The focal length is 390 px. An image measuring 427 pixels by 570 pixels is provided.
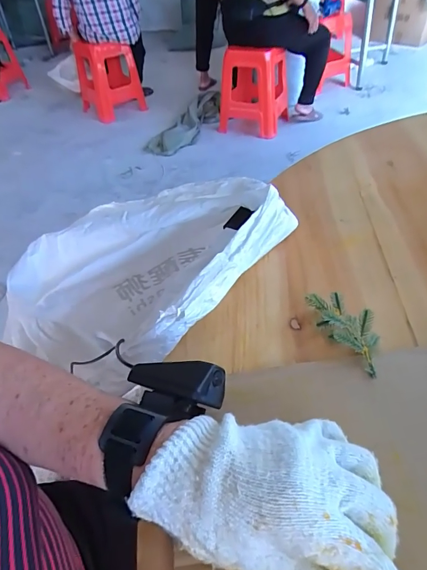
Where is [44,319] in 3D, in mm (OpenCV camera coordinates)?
(-254, 52, 579)

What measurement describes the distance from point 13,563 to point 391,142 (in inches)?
25.73

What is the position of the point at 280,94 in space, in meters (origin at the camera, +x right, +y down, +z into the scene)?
(0.387, -1.104, 2.233)

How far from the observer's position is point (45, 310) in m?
0.581

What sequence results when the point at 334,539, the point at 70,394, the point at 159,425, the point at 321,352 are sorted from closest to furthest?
1. the point at 334,539
2. the point at 159,425
3. the point at 70,394
4. the point at 321,352

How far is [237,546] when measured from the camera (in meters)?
0.191

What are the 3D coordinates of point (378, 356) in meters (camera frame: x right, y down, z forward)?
(0.138, 0.060, 0.321)

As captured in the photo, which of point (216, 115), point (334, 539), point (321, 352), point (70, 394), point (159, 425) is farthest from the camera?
point (216, 115)

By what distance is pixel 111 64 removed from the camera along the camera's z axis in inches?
97.28

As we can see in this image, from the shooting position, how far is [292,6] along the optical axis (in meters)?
1.939

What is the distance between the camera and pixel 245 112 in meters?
2.297

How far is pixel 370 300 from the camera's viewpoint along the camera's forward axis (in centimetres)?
37.1

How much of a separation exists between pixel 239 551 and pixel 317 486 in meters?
0.050

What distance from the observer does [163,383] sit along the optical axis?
0.885 feet

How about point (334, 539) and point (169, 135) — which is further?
point (169, 135)

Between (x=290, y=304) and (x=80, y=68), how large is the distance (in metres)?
2.673

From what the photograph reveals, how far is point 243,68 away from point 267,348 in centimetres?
221.9

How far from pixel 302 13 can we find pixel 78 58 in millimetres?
1370

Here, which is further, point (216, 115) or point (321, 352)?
point (216, 115)

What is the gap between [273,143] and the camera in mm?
2352

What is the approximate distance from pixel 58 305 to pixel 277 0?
2143mm

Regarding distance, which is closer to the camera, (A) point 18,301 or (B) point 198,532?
(B) point 198,532

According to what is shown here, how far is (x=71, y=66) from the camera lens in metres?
2.399
